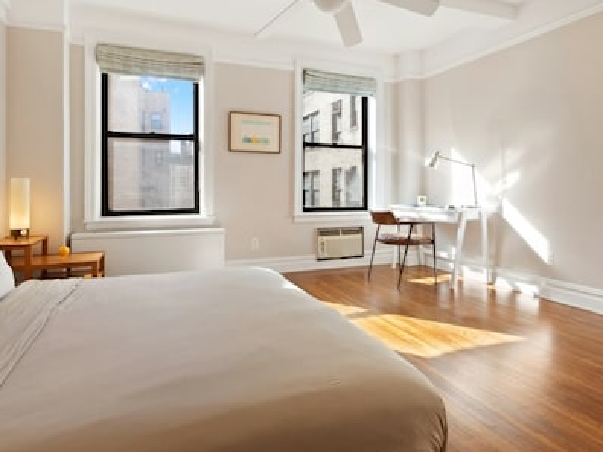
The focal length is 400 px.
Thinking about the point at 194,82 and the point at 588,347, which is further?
the point at 194,82

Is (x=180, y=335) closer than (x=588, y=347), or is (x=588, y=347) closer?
(x=180, y=335)

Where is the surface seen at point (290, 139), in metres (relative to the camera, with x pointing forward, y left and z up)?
(4.48, 0.14, 1.00)

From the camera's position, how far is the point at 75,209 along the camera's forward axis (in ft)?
11.8

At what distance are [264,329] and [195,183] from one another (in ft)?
9.88

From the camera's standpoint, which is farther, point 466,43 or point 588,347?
point 466,43

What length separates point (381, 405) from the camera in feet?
3.66

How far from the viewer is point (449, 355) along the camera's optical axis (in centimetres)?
243

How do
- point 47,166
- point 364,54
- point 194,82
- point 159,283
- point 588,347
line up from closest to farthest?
point 159,283
point 588,347
point 47,166
point 194,82
point 364,54

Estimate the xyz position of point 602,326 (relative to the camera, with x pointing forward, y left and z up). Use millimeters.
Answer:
(2965, -2080, -686)

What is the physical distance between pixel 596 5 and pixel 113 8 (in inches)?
159

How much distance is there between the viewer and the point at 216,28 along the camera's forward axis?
12.9ft

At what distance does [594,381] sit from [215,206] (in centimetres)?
328

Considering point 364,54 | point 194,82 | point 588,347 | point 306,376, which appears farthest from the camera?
point 364,54

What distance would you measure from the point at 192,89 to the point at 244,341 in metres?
3.43

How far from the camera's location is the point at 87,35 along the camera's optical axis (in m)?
3.48

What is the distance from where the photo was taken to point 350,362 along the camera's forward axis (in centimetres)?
123

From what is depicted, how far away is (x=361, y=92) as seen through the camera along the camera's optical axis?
15.7 feet

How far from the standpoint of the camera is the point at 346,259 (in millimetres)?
4871

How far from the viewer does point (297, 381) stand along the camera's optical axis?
1.11 m

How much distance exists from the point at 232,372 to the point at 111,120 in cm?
345

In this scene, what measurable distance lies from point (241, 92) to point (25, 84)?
1.99m

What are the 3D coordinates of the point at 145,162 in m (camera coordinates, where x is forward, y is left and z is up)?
(3.96, 1.61, 0.66)
